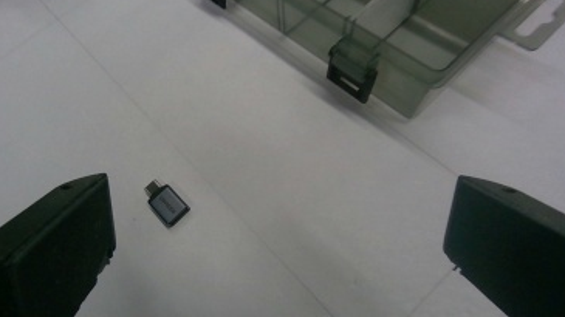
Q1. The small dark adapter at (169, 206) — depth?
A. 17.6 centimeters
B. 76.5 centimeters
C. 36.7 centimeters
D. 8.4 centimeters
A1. A

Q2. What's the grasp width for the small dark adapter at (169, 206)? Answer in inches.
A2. 0.6 inches.

